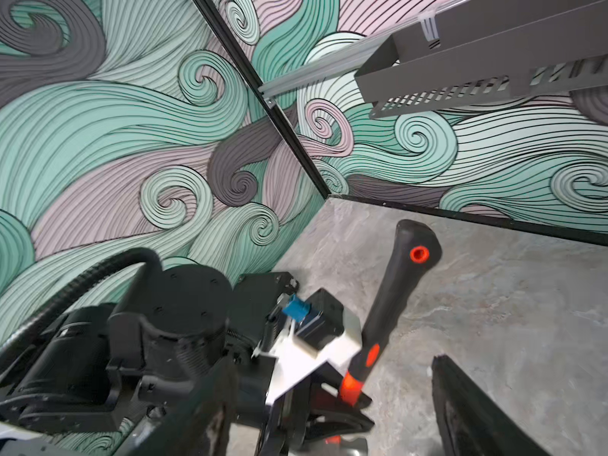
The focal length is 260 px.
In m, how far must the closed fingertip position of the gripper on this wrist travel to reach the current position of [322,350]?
0.123

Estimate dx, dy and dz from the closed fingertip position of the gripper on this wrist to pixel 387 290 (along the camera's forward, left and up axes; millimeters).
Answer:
(99, -55, 4)

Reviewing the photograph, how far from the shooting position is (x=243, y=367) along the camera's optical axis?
0.234 metres

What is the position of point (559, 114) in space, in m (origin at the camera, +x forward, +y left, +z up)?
(0.340, -0.377, 0.156)

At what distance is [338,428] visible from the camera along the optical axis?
0.243 m

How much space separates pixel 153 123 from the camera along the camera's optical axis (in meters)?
0.673

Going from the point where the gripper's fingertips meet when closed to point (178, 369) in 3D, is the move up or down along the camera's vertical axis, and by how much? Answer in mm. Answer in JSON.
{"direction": "down", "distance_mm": 49}

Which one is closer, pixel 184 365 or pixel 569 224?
pixel 184 365

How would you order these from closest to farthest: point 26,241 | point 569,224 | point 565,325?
1. point 565,325
2. point 569,224
3. point 26,241

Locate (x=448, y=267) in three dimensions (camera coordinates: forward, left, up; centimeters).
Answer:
(51.7, -30.9, -7.8)

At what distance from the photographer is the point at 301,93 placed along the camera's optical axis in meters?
0.687

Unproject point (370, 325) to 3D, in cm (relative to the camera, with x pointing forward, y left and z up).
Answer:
(21.1, -5.6, -7.6)

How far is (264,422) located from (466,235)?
20.64 inches

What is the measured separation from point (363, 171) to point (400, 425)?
0.564 m

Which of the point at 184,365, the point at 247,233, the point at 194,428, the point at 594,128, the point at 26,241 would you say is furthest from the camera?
the point at 247,233

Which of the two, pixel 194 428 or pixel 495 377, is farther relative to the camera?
pixel 495 377

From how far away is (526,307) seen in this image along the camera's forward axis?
0.395 m

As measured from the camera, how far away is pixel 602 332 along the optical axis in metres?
0.323

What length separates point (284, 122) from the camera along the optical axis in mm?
831

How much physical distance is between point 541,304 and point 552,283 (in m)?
0.044

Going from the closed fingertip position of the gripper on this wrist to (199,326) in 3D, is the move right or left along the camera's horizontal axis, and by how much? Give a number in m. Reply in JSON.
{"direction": "left", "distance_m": 0.083}

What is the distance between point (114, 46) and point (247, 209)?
46.7cm

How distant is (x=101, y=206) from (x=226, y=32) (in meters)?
0.519

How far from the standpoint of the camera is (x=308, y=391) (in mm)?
237

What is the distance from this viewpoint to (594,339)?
1.064ft

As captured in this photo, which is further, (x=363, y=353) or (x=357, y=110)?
(x=357, y=110)

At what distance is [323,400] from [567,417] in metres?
0.333
